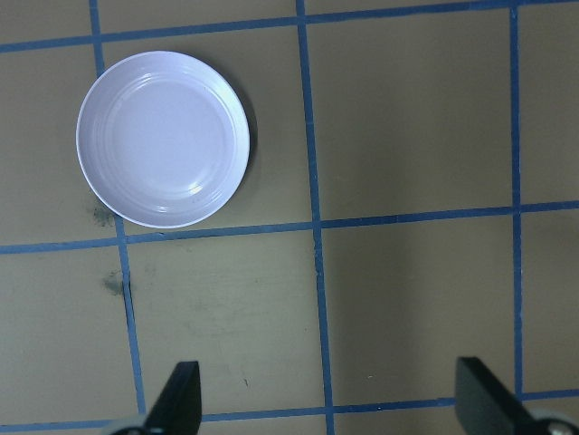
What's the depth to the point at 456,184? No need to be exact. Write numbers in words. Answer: fifty centimetres
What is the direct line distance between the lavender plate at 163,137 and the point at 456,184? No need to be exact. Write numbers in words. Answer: thirty-five centimetres
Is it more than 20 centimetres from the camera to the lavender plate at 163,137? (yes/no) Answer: yes
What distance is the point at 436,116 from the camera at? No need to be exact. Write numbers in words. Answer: forty-nine centimetres
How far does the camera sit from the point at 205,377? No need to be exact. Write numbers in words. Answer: fifty-three centimetres
